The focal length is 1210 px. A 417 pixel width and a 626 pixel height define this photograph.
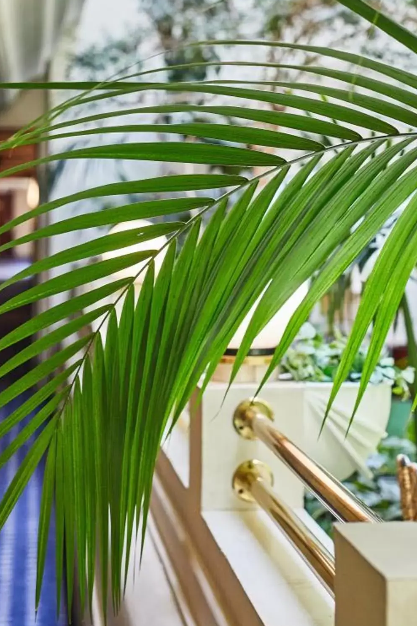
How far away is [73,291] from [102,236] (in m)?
6.58

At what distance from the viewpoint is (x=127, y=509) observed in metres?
0.95

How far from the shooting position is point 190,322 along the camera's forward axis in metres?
0.96

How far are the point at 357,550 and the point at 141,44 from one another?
22.5 ft

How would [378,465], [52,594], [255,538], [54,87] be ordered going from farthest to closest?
[52,594]
[378,465]
[255,538]
[54,87]

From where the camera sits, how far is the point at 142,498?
1.05 metres

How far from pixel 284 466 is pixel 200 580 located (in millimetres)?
381

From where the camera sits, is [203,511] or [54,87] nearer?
[54,87]

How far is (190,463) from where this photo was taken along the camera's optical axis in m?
2.39

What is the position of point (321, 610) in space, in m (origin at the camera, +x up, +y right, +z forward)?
(-0.39, 0.15, 1.64)

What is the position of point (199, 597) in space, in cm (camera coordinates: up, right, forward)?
(-47, -1, 206)

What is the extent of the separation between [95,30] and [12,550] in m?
3.75

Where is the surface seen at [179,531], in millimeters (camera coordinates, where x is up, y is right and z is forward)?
(-445, -58, 2528)

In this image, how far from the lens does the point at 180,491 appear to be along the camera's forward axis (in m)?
2.62

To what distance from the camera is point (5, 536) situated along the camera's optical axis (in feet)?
17.7

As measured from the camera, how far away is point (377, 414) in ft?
10.8

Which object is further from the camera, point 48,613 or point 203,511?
point 48,613

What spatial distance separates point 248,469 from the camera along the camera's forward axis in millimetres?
2227

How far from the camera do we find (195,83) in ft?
3.07

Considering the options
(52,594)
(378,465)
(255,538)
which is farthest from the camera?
(52,594)

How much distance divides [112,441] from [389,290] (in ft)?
0.82

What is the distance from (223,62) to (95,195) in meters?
0.14

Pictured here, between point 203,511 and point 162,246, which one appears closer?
point 162,246
